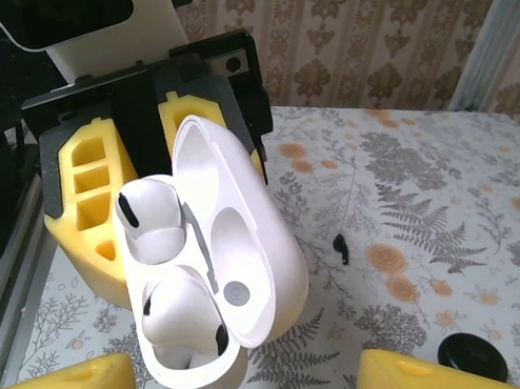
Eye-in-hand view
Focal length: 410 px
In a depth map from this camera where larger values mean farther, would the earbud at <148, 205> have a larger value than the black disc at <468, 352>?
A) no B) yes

A)

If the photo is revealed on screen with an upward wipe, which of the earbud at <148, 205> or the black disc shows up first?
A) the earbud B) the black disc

B)

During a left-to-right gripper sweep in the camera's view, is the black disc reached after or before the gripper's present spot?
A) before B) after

B)

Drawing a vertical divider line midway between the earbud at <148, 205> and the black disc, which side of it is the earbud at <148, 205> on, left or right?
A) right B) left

B)

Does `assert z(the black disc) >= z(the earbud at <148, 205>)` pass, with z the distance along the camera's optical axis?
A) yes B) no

A)

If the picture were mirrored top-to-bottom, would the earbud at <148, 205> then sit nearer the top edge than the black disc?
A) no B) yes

A)

